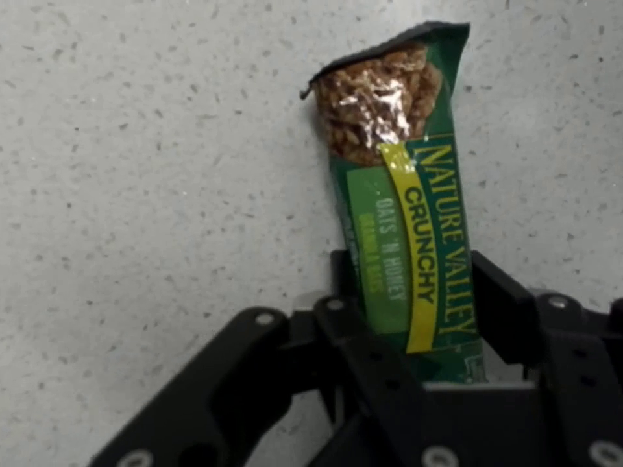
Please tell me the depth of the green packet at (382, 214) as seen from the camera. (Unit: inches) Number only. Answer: 5.6
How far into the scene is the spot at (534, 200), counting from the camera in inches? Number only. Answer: 6.5
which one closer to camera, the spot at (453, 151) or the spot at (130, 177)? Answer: spot at (453, 151)
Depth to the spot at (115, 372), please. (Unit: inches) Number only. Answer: 7.2
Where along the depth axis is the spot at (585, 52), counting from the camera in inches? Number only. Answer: 6.2
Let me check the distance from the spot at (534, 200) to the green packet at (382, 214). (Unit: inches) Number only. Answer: 2.4
